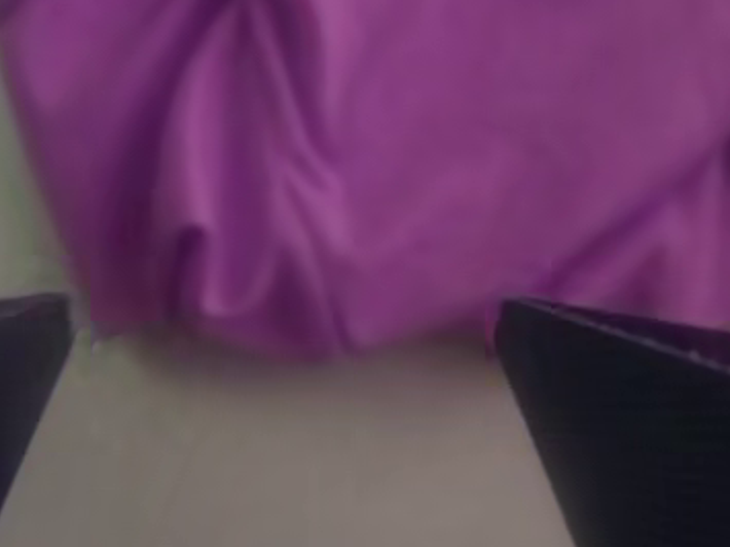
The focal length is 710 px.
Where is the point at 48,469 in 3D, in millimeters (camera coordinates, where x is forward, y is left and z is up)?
(193, 92, -63)

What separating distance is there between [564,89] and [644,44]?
0.04 metres

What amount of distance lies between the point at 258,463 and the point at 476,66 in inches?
5.25

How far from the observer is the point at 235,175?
18.0cm

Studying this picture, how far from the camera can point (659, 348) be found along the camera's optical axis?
0.241 ft

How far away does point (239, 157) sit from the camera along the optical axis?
0.18 m

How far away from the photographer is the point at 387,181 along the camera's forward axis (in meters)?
0.19

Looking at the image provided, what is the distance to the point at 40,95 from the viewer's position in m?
0.18

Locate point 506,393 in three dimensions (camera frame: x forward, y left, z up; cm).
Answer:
(20.8, -4.3, -3.7)

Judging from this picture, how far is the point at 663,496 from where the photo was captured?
0.07m

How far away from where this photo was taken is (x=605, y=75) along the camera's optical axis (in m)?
0.21

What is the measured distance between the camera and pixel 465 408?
20.7 cm

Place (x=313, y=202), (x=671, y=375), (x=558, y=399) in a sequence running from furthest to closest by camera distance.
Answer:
(x=313, y=202), (x=558, y=399), (x=671, y=375)

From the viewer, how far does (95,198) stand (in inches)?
7.34

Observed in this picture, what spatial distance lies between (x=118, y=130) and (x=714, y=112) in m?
0.19

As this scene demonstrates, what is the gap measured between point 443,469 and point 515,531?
0.03m

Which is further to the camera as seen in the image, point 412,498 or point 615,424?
point 412,498

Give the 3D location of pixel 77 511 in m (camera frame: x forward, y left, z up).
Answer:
(0.193, 0.083, -0.075)

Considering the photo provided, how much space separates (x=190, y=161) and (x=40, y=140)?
49 millimetres

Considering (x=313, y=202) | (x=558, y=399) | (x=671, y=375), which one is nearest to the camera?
(x=671, y=375)

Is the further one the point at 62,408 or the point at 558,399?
the point at 62,408

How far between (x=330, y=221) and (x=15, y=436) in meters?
0.11
